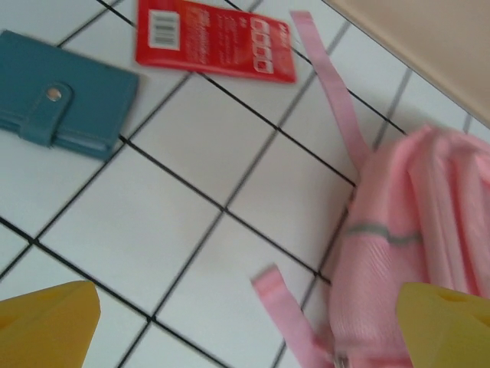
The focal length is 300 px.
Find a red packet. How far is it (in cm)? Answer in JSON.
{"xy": [215, 42], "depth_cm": 29.8}
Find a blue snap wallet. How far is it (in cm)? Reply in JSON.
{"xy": [62, 95], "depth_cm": 23.0}
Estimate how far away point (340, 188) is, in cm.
29.9
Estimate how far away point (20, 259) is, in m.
0.206
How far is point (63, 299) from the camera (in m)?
0.079
